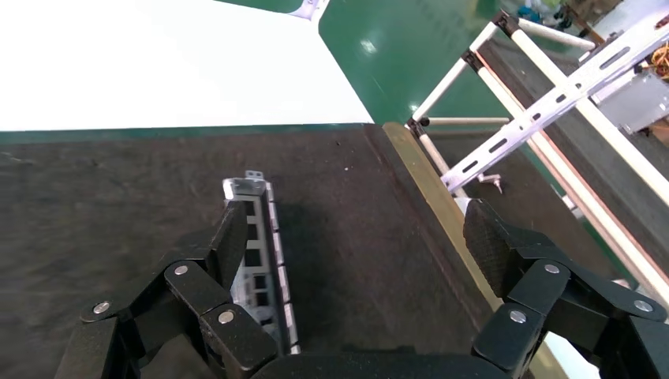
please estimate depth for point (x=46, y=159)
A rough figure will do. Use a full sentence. From where the picture was taken, point (x=46, y=159) is about 214 mm away.
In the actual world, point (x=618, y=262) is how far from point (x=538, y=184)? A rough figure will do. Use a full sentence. The distance from point (x=618, y=262) to point (x=538, y=184) is 384 mm.
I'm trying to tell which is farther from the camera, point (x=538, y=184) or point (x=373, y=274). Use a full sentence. Of point (x=538, y=184) and point (x=373, y=274), the one with the larger depth is point (x=538, y=184).
